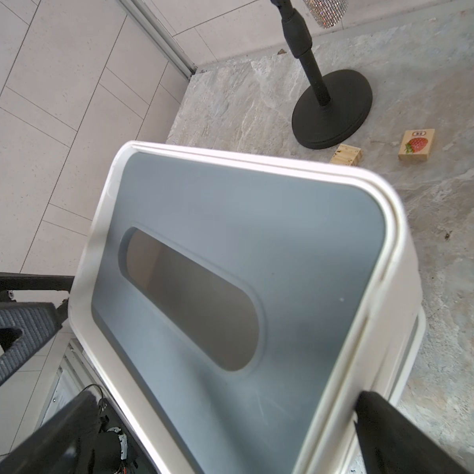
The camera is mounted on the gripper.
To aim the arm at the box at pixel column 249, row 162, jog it one centimetre right and seven centimetres up.
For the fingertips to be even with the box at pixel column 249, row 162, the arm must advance six centimetres.
